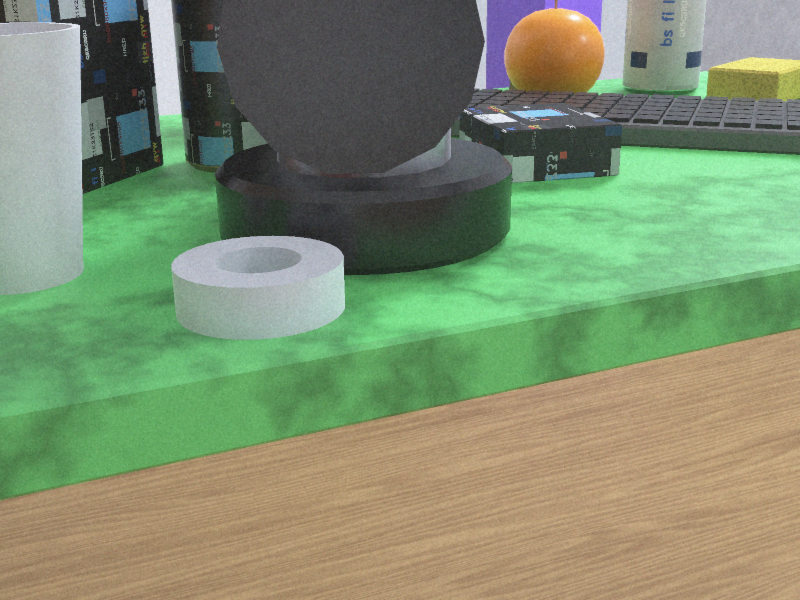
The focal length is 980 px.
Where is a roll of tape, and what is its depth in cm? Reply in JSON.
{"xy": [258, 295], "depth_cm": 33.3}
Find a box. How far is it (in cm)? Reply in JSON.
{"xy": [546, 140], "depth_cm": 54.7}
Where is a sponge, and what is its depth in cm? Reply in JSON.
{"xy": [755, 79], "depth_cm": 74.3}
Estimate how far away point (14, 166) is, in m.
0.367
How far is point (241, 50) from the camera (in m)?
0.381
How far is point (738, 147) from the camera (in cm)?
62.0
